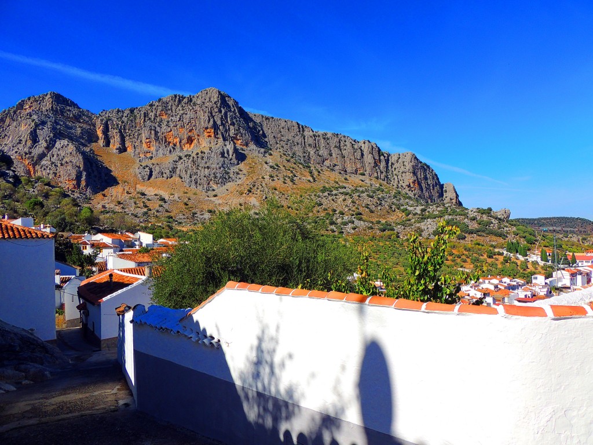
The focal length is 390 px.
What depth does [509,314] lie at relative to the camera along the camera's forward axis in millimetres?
2889

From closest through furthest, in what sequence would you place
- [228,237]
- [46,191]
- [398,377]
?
[398,377], [228,237], [46,191]

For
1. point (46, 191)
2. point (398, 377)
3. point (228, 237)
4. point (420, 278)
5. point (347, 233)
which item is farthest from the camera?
point (46, 191)

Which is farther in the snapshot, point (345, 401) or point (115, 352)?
point (115, 352)

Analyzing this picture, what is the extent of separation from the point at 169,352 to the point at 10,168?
90.8m

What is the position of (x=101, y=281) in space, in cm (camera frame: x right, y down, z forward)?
(-1101, 335, 2214)

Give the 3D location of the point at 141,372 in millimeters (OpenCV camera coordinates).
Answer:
(-2837, 2741, 7176)

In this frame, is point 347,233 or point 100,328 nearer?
point 100,328

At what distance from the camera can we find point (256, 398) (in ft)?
15.6

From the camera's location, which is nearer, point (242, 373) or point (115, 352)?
point (242, 373)

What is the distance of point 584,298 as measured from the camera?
4332mm

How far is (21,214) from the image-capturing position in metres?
51.8

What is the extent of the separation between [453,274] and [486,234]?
53039 mm

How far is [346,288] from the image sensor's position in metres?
7.56

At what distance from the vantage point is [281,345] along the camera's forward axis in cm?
444

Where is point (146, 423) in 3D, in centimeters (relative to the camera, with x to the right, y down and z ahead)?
(-249, 334, 651)

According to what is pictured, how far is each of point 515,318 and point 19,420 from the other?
321 inches

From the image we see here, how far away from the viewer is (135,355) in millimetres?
7434

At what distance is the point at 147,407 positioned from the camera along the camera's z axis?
700 cm

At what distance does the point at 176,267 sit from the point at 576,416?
29.7 ft

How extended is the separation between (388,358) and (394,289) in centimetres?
272

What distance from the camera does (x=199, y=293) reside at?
31.1 feet

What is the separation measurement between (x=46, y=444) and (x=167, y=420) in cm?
171
